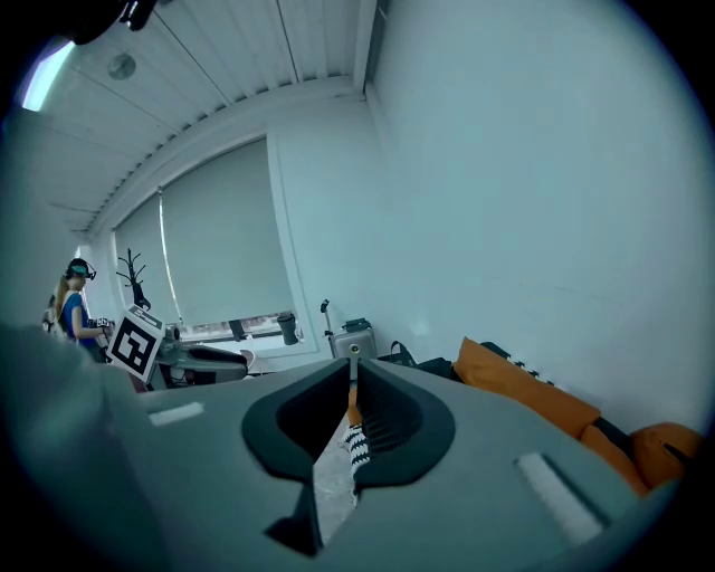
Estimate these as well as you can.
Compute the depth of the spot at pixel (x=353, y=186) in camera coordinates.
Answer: About 1.36 meters
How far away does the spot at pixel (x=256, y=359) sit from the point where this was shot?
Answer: About 1.58 meters
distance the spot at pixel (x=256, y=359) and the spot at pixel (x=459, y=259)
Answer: About 2.03 meters
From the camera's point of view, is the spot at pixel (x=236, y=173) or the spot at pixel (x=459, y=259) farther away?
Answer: The spot at pixel (x=236, y=173)
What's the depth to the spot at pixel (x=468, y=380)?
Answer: About 0.51 meters
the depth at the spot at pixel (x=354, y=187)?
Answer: About 1.37 meters
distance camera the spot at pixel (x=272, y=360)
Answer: About 1.59 meters
